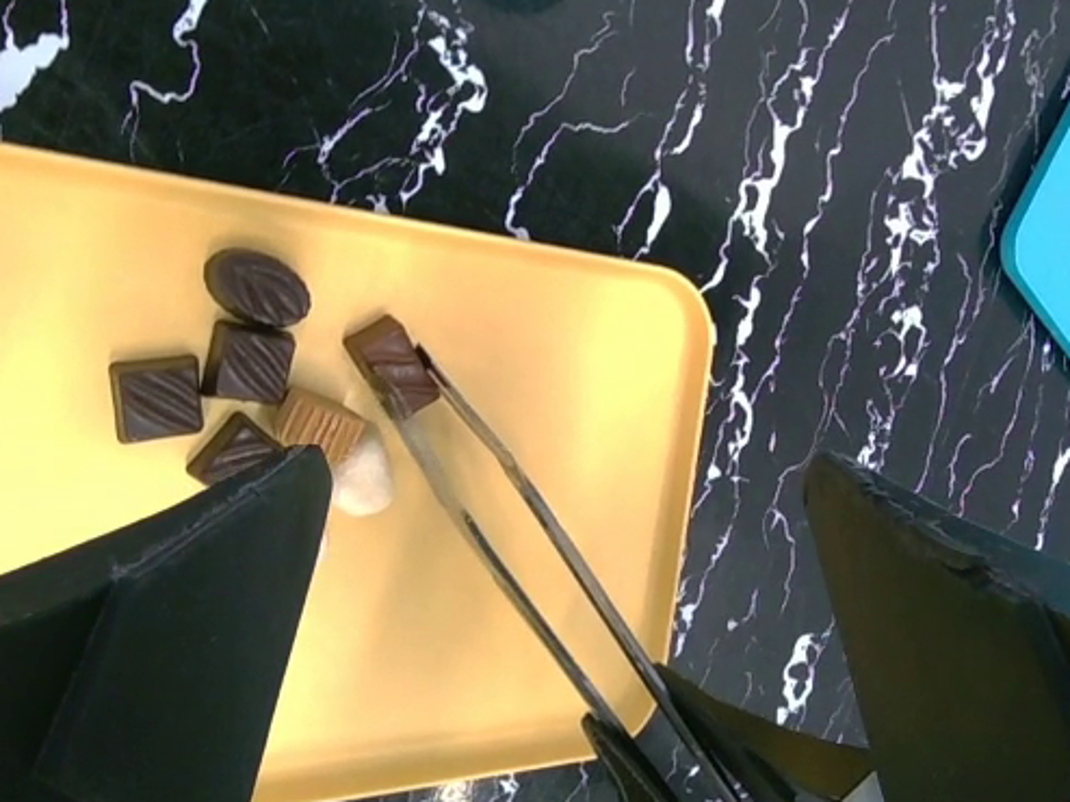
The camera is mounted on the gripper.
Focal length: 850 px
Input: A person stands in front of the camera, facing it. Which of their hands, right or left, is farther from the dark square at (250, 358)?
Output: Left.
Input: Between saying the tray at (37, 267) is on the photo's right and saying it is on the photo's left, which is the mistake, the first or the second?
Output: The first.
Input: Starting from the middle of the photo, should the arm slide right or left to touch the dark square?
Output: Left.
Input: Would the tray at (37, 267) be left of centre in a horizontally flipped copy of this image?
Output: No.
